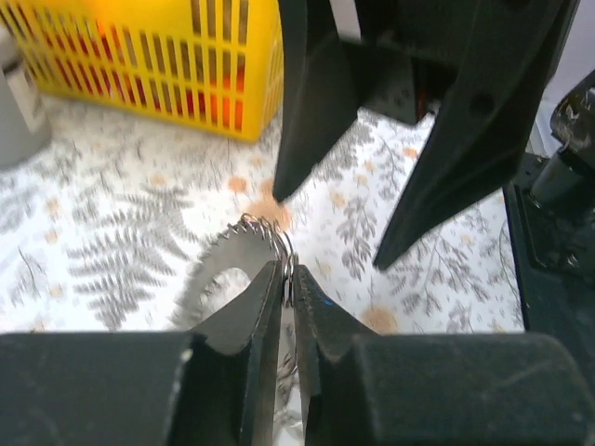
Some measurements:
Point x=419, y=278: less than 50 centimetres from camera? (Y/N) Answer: Y
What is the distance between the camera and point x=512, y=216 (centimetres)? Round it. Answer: 39 centimetres
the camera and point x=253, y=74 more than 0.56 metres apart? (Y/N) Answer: N
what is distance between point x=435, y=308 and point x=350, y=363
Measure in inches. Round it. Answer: 11 inches
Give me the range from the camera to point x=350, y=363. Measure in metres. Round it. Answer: 0.04 metres
